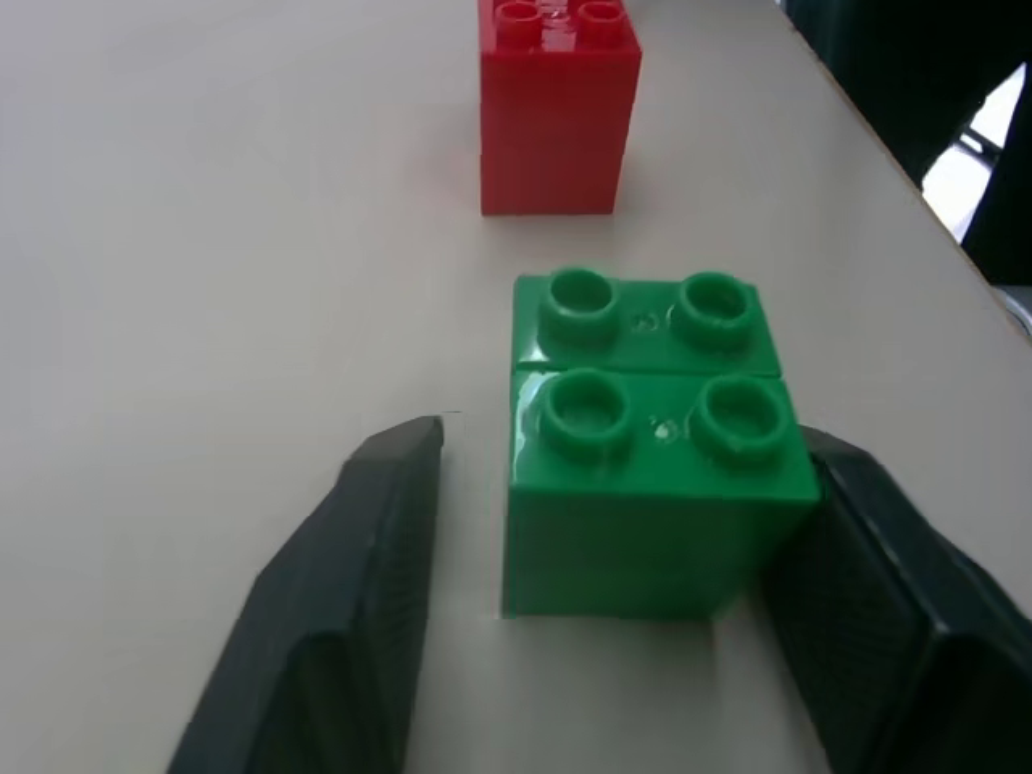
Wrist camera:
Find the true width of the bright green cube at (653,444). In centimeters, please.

The width across the bright green cube at (653,444) works out to 3.2 centimeters.

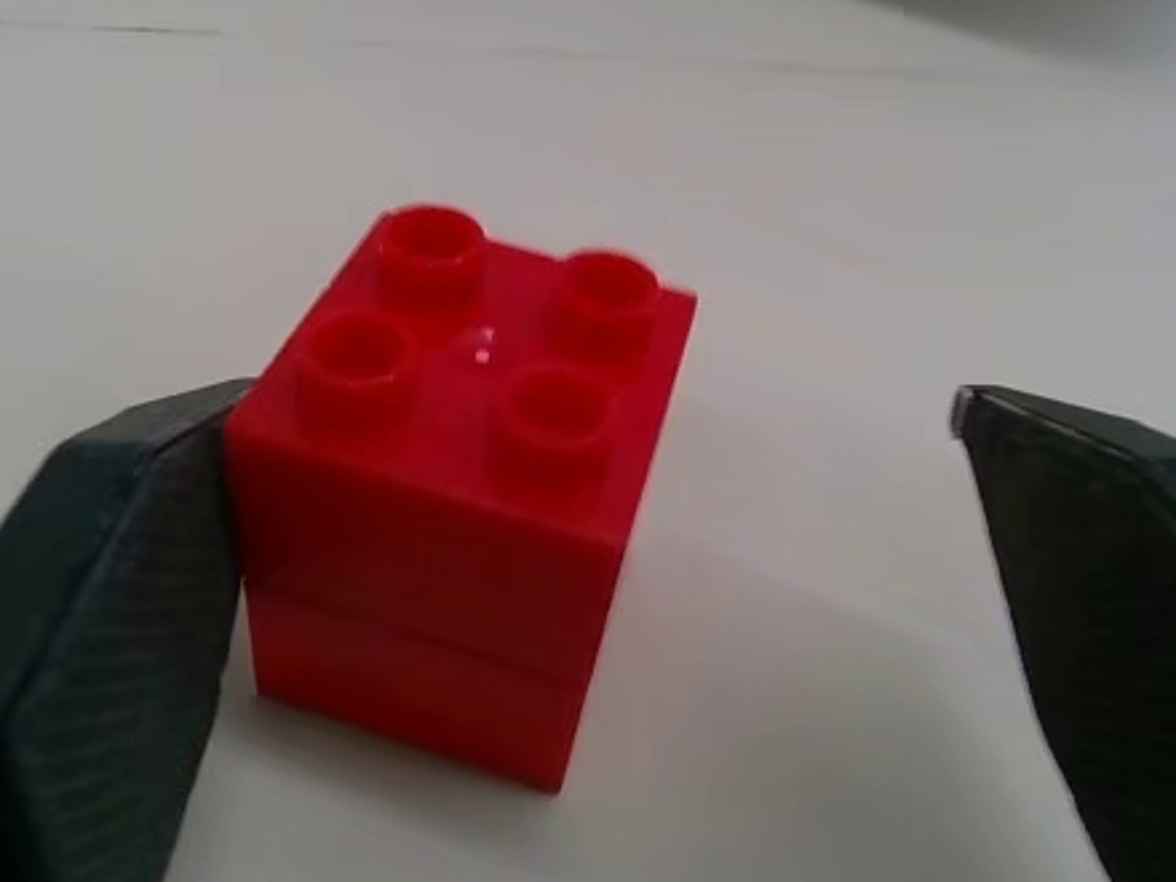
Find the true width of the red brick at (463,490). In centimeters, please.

The width across the red brick at (463,490) works out to 3.1 centimeters.

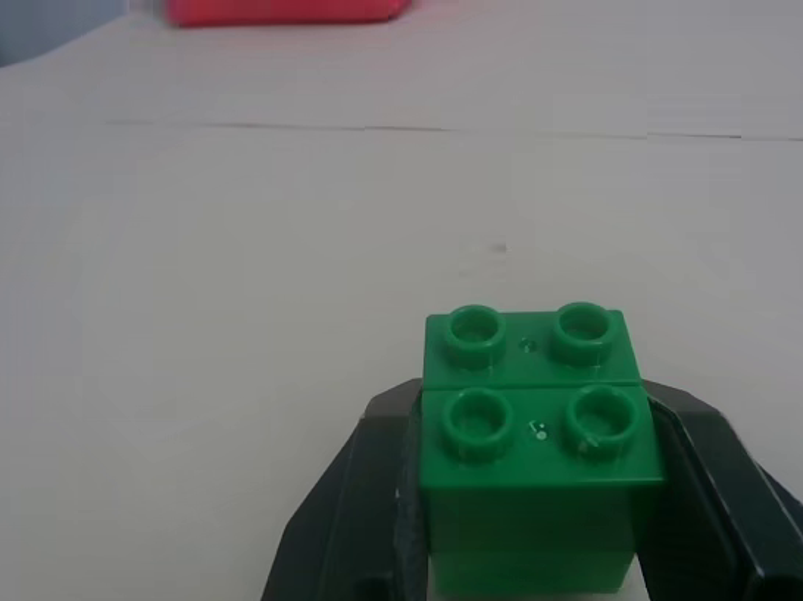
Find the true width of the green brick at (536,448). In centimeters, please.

The width across the green brick at (536,448) works out to 2.9 centimeters.

